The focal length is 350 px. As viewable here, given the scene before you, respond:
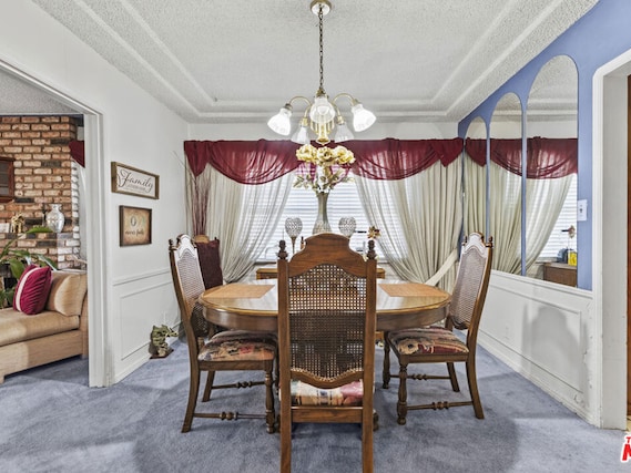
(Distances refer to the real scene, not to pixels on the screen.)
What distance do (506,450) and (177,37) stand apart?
130 inches

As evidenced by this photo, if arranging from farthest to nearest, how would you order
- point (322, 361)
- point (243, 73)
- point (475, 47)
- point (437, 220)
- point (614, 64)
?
point (437, 220)
point (243, 73)
point (475, 47)
point (614, 64)
point (322, 361)

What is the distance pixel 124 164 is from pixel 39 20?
3.50 feet

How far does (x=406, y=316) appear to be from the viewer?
1.74 meters

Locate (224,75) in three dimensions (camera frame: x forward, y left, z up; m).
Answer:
(3.20, 0.82, 1.45)

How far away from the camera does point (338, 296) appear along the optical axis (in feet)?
4.71

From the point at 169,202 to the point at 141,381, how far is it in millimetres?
1858

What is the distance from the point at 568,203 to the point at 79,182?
481 centimetres

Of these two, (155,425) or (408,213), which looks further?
(408,213)

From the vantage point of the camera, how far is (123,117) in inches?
117

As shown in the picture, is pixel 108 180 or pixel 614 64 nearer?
pixel 614 64

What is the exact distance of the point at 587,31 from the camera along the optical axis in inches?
84.5

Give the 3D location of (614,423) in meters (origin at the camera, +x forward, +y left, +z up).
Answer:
(2.00, -1.70, -1.07)

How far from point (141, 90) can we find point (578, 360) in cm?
398

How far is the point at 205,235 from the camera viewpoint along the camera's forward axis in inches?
159

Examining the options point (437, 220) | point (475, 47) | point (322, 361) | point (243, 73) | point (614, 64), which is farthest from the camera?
point (437, 220)

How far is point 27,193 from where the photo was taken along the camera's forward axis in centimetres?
416

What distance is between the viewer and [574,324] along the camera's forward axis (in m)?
2.20

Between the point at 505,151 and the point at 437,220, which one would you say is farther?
the point at 437,220

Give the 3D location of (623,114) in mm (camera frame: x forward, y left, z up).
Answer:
(1982, -1743, 689)

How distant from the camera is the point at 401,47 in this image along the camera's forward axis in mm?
2717

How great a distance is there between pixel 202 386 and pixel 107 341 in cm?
79

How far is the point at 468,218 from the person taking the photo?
3878 millimetres
